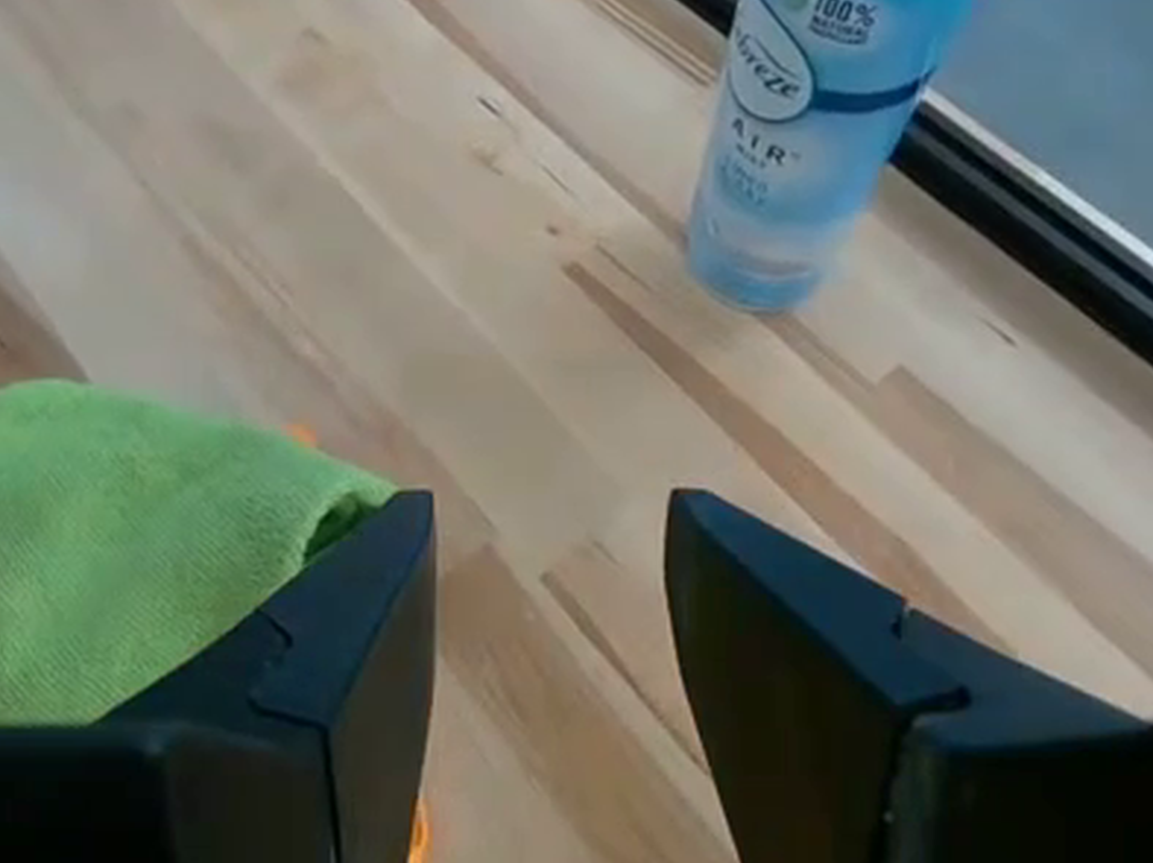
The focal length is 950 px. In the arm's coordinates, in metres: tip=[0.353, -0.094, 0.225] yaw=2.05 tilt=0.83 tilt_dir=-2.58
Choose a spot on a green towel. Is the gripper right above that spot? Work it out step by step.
Green towel: pixel (100, 522)
Where the gripper would land: (572, 735)
Gap right in the image: about -0.150 m
Gap up in the image: about 0.060 m
Image right, in the arm's axes = (cos(yaw), sin(yaw)) = (cos(2.05), sin(2.05)) = (-0.461, 0.887)
Image up, in the arm's axes = (-sin(yaw), cos(yaw)) = (-0.887, -0.461)
Move = gap right * image right + gap up * image up = -0.150 * (-0.461, 0.887) + 0.060 * (-0.887, -0.461) = (0.016, -0.161) m
New position = tip + move = (0.353, -0.094) + (0.016, -0.161) = (0.369, -0.255) m
Length of the move = sqrt(0.016^2 + (-0.161)^2) = 0.162 m
Lined up (within 0.02 m)? 0.162 >= 0.02, so no
